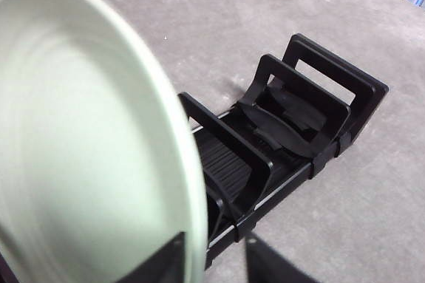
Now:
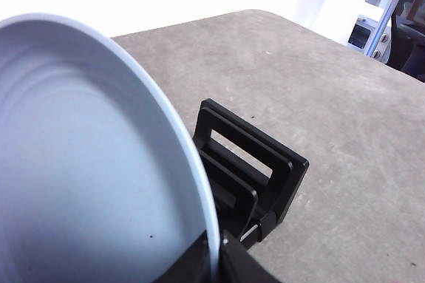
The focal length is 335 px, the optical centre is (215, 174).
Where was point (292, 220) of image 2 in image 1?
[360, 143]
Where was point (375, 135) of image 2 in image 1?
out of view
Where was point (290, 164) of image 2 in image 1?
[373, 89]
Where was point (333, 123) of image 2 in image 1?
[392, 66]
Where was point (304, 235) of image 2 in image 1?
[372, 155]
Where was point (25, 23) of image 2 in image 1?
out of view
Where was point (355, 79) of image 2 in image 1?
[410, 28]
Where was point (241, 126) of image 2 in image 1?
[329, 57]
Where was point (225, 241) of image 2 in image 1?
on the gripper
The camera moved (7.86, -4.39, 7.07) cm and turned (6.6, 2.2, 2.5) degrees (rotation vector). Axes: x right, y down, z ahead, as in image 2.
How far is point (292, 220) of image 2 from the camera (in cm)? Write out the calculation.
In image 1: (360, 143)
Lens distortion: small
Corrected for the turn = (360, 143) rotated by (-6.6, -2.2, -2.5) degrees = (344, 176)
Parallax in x = 344 - 292 = 52 px
Pixels from centre = 344 - 215 = 129 px
Depth = (focal length · move right - pixels from centre · move ahead) / parallax = (335 · 7.86 - 129 · 7.07) / 52 = (2633.1 - 912.03) / 52 = 1721.07 / 52 = 33.1 cm
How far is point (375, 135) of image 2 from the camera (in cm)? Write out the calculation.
In image 1: out of view, so can't triangulate
Depth by eye ≈ 47.3 cm
